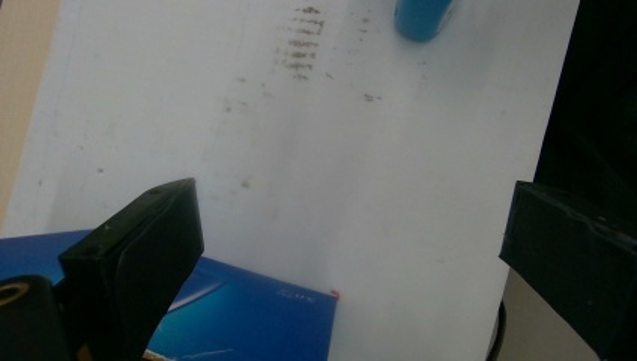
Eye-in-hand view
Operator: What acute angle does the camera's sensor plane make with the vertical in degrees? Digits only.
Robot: 84
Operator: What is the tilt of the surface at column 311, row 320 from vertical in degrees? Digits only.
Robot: 1
